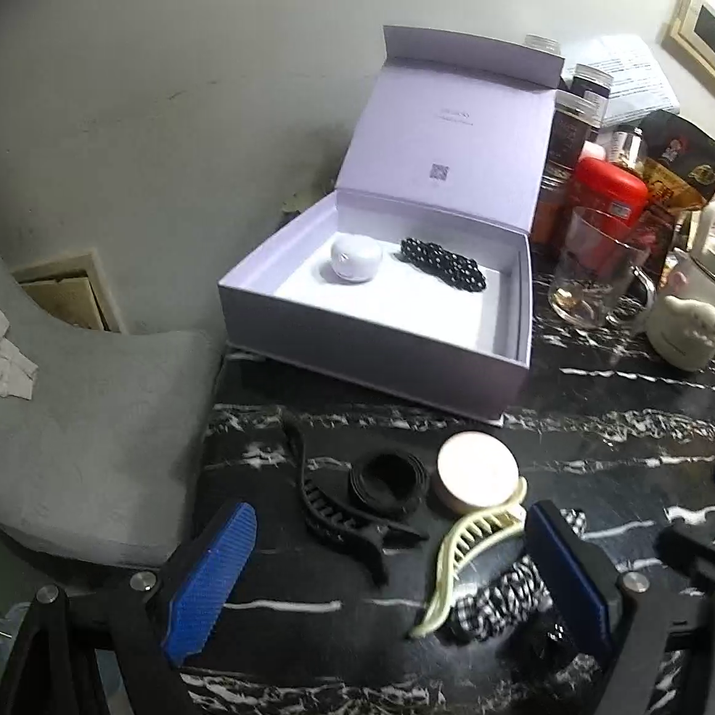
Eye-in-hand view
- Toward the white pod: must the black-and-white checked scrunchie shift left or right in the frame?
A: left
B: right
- A
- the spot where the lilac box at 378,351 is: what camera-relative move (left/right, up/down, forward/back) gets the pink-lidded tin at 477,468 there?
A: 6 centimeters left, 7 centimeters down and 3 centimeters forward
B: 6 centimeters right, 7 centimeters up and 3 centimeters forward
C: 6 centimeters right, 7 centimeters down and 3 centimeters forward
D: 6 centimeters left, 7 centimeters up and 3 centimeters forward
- D
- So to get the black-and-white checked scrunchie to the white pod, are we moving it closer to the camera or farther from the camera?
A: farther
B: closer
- A
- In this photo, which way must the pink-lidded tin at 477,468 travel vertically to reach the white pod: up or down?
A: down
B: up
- B
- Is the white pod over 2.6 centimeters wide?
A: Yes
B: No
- A
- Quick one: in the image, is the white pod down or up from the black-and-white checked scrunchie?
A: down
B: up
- B
